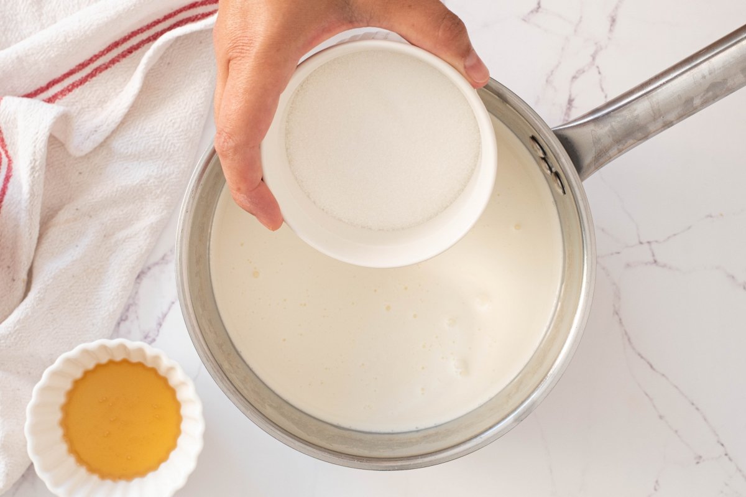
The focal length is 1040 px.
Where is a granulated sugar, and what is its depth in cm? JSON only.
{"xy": [380, 140], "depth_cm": 42.0}
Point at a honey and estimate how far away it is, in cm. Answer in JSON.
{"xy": [122, 419], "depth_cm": 49.0}
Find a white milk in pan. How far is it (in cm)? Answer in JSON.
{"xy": [395, 310], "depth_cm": 48.7}
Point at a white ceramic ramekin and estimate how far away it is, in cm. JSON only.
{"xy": [368, 239], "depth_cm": 44.1}
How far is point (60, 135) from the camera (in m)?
0.50
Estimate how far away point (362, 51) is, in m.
0.41
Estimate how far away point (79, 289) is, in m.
0.50
